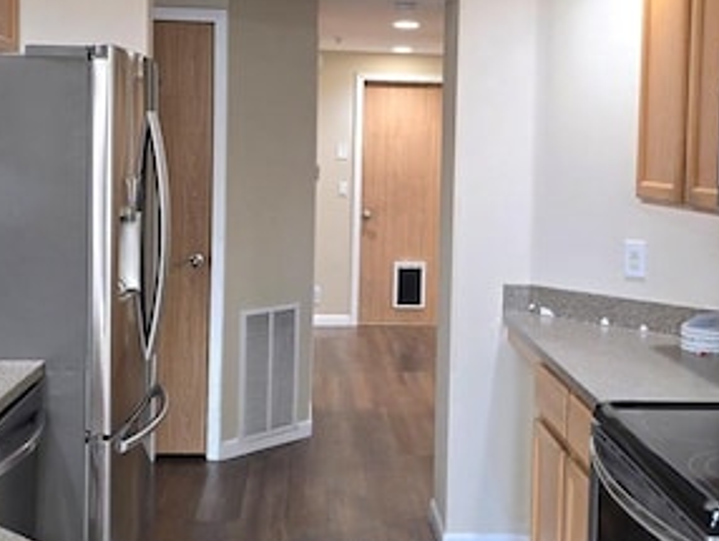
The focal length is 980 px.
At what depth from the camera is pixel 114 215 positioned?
2.60 m

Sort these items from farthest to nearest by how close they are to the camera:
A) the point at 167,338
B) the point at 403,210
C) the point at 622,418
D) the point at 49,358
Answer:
the point at 403,210, the point at 167,338, the point at 49,358, the point at 622,418

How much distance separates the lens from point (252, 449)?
4734 millimetres

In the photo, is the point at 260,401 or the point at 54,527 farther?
the point at 260,401

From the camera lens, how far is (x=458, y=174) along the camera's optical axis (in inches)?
137

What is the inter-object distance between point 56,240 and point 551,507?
1521 millimetres

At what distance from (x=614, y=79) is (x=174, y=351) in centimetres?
233

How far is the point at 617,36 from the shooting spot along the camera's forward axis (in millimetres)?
3248

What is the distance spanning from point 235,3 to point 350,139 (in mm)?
3637

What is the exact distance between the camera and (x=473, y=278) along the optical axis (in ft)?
11.5

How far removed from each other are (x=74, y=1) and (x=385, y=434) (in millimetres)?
2760

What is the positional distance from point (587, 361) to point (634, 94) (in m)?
1.01

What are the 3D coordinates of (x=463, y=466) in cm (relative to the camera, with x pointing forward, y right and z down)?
(360, 38, 70)

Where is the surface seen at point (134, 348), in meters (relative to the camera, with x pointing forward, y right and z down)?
(2.85, -0.64, 0.22)

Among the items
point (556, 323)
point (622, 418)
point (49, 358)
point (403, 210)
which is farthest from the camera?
point (403, 210)

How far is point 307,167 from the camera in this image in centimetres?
472

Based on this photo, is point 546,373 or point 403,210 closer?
point 546,373

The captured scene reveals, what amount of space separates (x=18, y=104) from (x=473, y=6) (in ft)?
5.31

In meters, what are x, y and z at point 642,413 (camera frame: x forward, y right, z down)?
(2.19, 0.62, 0.31)

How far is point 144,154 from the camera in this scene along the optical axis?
2893 millimetres

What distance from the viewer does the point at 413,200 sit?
8007 mm

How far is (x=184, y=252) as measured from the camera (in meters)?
4.45

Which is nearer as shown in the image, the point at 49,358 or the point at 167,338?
the point at 49,358
